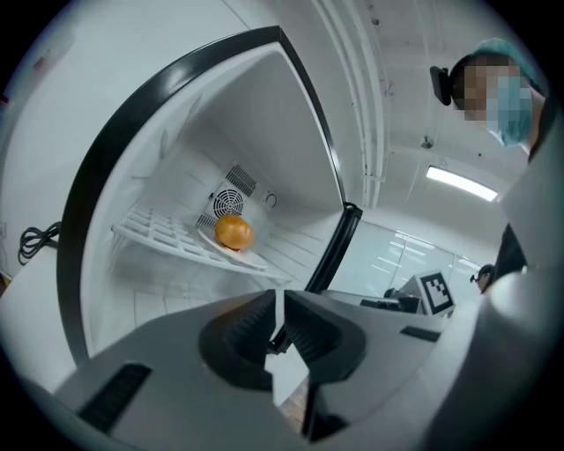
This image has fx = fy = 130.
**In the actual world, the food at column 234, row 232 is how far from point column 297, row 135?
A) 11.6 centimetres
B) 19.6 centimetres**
B

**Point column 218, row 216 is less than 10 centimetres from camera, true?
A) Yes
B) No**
B

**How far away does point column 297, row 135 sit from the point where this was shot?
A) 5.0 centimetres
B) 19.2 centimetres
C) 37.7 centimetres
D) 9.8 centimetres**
B

